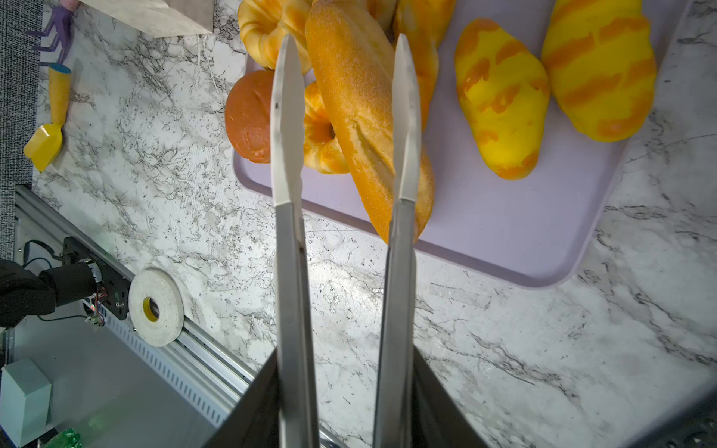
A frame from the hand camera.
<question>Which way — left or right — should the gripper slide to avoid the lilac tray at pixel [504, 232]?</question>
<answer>left</answer>
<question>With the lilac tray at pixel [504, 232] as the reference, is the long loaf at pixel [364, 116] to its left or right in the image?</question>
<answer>left</answer>
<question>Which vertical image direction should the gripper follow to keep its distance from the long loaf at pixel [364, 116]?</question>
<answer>down</answer>
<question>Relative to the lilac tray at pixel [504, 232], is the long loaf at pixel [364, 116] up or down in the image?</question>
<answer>up</answer>
